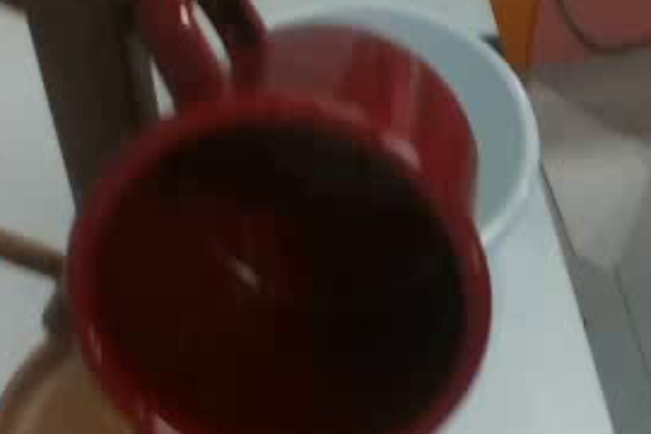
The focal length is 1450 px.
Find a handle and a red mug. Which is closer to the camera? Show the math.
Handle: pixel (184, 59), depth: about 32.9 cm
Red mug: pixel (276, 266), depth: about 43.0 cm
Comparison: 32.9 < 43.0
Closer: handle
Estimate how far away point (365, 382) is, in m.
0.386
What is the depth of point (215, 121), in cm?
31.9
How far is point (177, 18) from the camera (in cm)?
32.9
